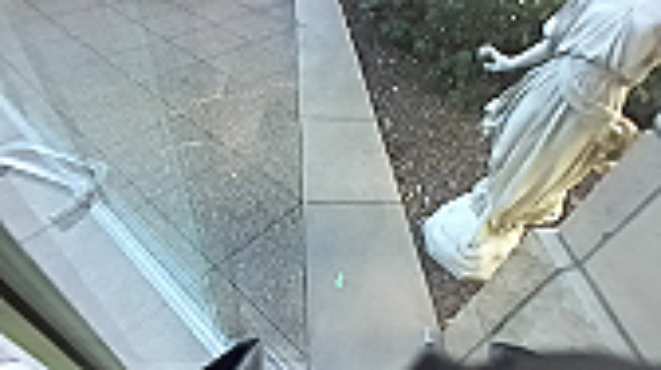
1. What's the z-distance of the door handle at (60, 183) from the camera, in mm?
1293mm
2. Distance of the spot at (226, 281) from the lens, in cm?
117.0cm
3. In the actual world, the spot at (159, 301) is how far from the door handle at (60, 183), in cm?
61.2cm
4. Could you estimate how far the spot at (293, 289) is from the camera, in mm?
1176mm
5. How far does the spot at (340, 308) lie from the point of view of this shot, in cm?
117.7cm
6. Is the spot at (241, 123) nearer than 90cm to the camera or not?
no
